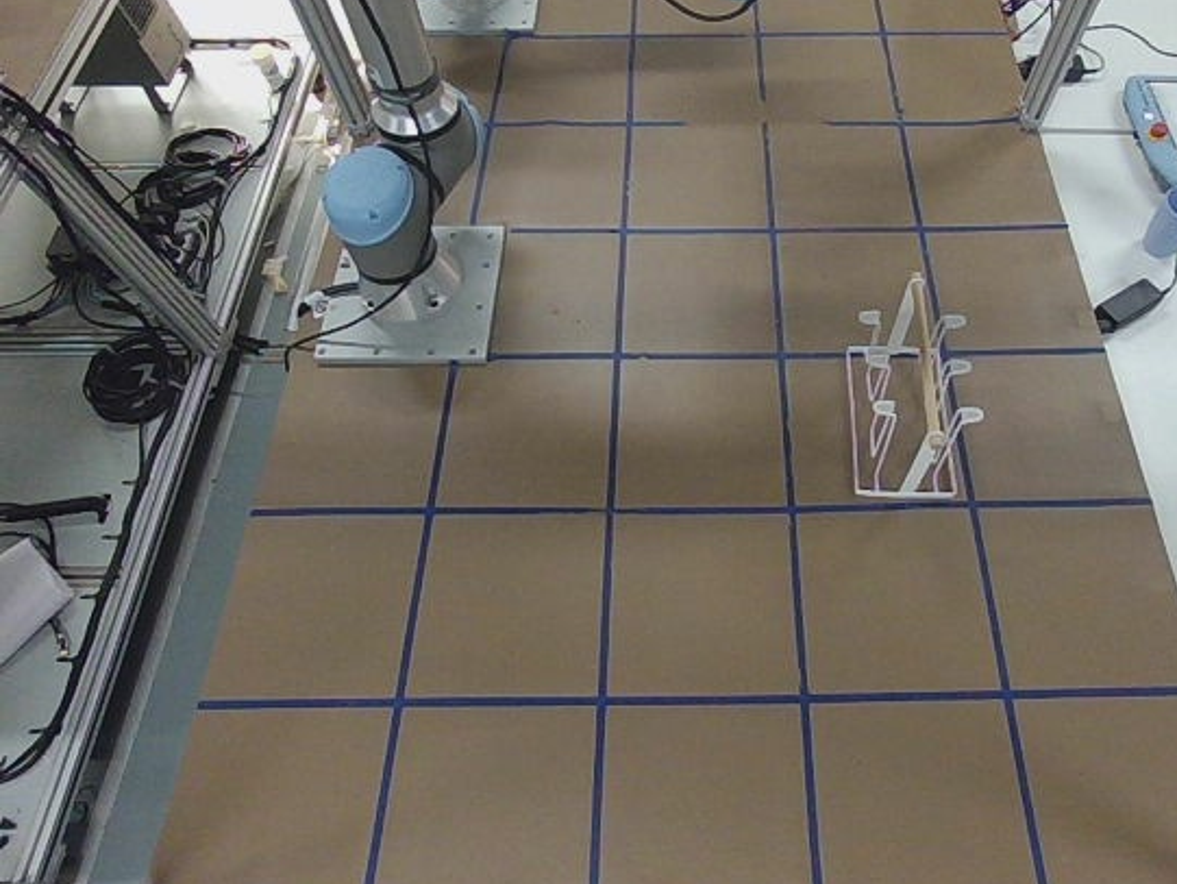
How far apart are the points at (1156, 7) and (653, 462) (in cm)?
150.3
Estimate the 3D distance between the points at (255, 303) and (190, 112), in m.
0.704
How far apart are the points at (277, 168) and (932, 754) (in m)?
2.244
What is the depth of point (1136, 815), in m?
0.882
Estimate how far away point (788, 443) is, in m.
1.111
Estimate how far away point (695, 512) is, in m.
1.059
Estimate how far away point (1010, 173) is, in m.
1.354
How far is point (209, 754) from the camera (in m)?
0.918
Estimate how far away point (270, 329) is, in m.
2.164
